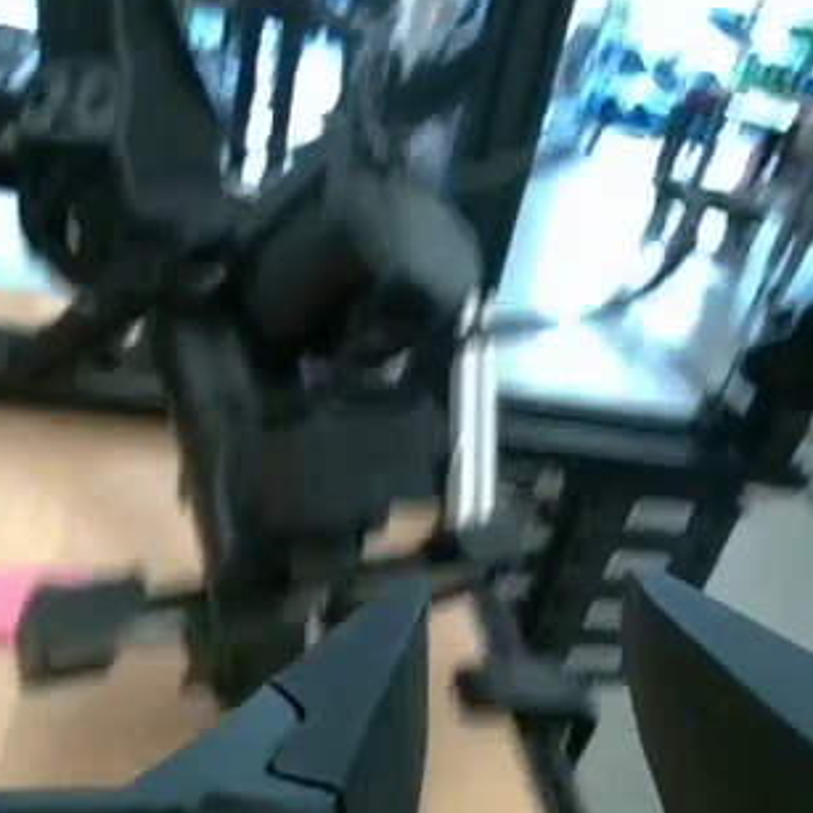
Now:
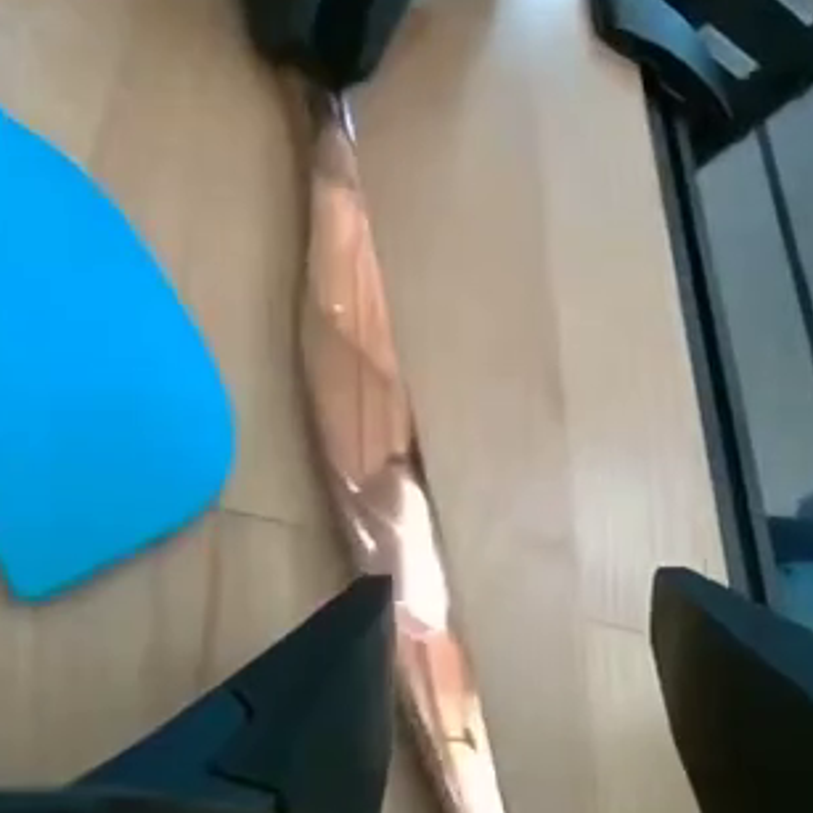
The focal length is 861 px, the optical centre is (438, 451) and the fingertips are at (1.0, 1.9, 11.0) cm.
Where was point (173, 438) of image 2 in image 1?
out of view
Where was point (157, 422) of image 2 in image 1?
out of view
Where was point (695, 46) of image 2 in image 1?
[560, 688]
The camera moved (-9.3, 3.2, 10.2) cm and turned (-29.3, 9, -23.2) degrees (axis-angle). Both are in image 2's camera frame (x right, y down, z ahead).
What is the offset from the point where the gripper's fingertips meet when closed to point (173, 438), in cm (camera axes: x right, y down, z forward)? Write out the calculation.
Same point in image 1: out of view, so can't triangulate
Depth by eye ≈ 11.3 cm
Right of the camera = (x − centre x) × depth ÷ focal length = (173 − 438) × 11.3 ÷ 861 = -3.5 cm
Down from the camera = (y − centre y) × depth ÷ focal length = (438 − 451) × 11.3 ÷ 861 = -0.2 cm
Offset = (right, down, depth) − fingertips = (-3.5, -0.2, 11.3) − (1.0, 1.9, 11.0) = (-4.5, -2.1, 0.3) cm
Between the fingers? no
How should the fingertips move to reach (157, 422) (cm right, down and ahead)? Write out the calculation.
Same point in image 1: out of view, so can't triangulate
Depth by eye ≈ 11.3 cm
Right of the camera = (x − centre x) × depth ÷ focal length = (157 − 438) × 11.3 ÷ 861 = -3.7 cm
Down from the camera = (y − centre y) × depth ÷ focal length = (422 − 451) × 11.3 ÷ 861 = -0.4 cm
Offset = (right, down, depth) − fingertips = (-3.7, -0.4, 11.3) − (1.0, 1.9, 11.0) = (-4.7, -2.3, 0.3) cm
Between the fingers? no
